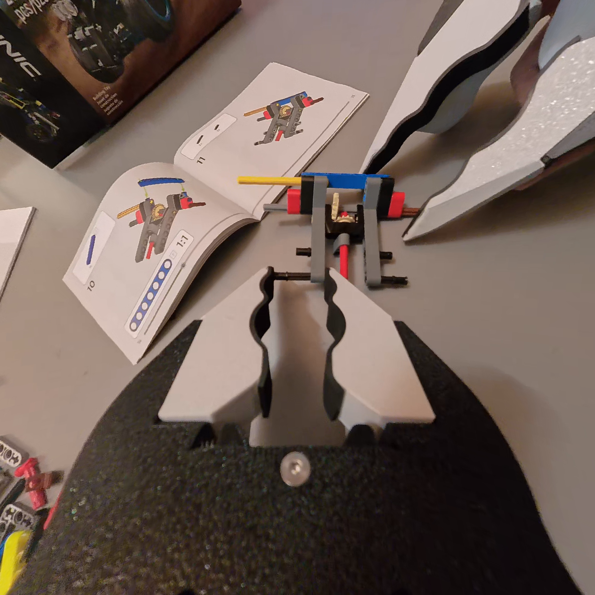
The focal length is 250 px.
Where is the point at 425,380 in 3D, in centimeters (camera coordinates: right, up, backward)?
(3.7, -2.4, -7.3)

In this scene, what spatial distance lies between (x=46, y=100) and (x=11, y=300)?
0.165 m

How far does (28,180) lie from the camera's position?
242mm

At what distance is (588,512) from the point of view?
0.351ft

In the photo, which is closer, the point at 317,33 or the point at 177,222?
the point at 177,222

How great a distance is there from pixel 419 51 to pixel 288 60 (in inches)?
6.07

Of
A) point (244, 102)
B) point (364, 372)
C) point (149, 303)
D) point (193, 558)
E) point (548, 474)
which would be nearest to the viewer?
point (193, 558)

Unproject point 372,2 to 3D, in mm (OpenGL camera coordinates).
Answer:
(70, 275, -233)

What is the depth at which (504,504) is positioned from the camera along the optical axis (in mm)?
48

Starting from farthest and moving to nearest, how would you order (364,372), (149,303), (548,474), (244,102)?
(244,102)
(149,303)
(548,474)
(364,372)

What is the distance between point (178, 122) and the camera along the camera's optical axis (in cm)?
23.0

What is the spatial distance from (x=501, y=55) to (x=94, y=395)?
0.292 m

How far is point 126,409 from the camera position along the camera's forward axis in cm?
6.4

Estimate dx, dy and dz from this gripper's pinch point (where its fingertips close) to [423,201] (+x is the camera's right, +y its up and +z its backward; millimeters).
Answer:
(83, 49, -12)

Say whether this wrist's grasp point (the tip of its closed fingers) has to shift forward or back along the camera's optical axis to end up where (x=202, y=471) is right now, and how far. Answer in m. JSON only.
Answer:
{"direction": "back", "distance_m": 0.103}

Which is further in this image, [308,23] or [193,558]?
[308,23]

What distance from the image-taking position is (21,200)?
0.235 metres

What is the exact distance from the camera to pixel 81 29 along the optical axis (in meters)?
0.194

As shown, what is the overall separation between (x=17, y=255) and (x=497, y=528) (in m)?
0.333

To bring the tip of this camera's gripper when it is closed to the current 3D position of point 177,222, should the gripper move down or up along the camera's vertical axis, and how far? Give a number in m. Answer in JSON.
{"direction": "up", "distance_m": 0.036}

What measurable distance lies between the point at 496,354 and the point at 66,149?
1.231 ft

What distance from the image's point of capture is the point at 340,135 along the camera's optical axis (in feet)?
0.635

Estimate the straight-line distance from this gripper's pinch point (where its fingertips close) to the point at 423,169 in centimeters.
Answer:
11.5

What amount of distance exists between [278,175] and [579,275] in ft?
0.632

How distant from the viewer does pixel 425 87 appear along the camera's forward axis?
12.7 cm

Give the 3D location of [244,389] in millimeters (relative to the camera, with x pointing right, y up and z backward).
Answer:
(-15, -25, -69)
